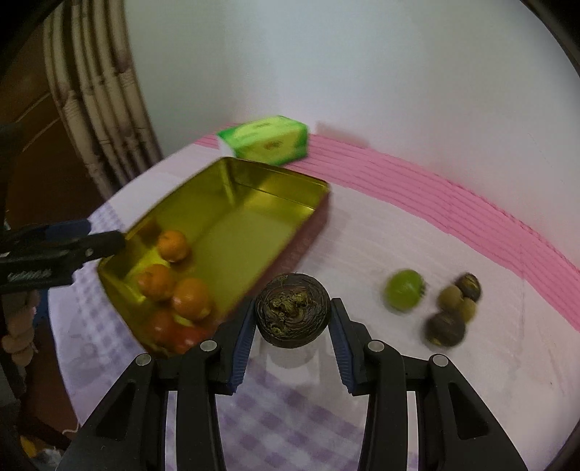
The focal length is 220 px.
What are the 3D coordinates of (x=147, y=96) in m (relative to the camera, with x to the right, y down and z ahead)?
(-0.673, -0.704, 0.714)

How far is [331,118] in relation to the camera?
39.4cm

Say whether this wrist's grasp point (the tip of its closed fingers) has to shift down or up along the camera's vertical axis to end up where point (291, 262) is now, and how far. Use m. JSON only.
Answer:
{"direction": "up", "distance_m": 0.021}

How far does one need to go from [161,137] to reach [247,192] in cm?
94.6

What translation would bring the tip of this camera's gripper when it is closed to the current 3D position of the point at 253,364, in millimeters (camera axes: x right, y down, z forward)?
(-32, 63, 36)

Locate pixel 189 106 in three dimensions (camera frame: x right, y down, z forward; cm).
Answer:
(-35.5, -48.8, 61.7)

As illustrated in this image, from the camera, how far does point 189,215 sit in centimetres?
28.7

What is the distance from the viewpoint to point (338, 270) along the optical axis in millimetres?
221

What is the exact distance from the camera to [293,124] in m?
0.33

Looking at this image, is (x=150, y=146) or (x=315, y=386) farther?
(x=150, y=146)

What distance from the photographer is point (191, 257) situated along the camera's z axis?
24.2cm

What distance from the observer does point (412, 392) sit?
133 mm

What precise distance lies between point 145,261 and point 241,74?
0.48 metres

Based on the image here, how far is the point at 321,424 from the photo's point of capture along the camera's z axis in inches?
5.08

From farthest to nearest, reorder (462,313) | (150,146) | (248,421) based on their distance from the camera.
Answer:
(150,146) → (462,313) → (248,421)

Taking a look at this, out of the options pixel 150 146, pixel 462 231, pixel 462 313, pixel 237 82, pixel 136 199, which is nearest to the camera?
pixel 462 313

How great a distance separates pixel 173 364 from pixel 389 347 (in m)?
0.08

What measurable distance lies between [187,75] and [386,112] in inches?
24.58

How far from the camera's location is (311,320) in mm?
102

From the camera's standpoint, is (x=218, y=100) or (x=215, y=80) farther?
(x=218, y=100)

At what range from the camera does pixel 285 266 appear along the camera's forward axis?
19.8cm

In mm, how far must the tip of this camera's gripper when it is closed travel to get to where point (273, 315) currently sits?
29

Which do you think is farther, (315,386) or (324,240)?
(324,240)

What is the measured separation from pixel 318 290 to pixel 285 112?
1.535ft

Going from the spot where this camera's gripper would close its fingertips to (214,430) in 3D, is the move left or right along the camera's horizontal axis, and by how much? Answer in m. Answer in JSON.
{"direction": "left", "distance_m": 0.021}

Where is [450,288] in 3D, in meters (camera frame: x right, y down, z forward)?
(0.154, 0.041, 0.172)

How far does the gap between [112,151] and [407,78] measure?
1.17 m
